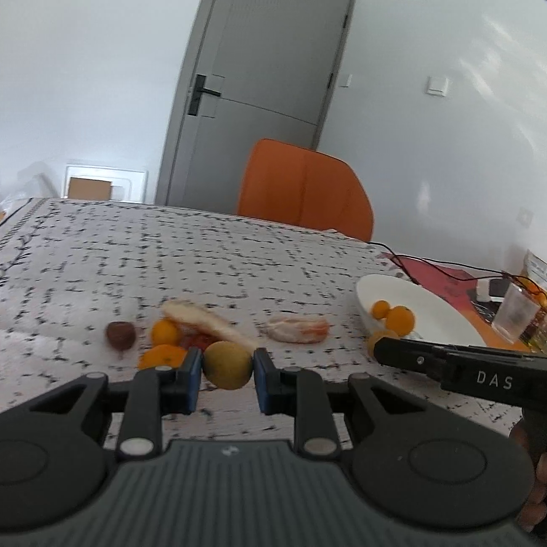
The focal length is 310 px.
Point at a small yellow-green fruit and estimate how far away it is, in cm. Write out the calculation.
Pixel: (228, 367)
Opposite edges: (226, 389), (228, 341)
Size in the image = √((228 - 226)² + (389 - 341)²) = 48 px
True size ≈ 2.1 cm
Distance from the camera = focal length · true size / size in the image = 310 · 2.1 / 48 = 13.6 cm
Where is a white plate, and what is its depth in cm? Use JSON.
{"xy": [439, 323], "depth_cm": 36.7}
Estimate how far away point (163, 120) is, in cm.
148.7
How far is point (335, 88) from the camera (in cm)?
153.2
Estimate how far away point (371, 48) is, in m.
1.189
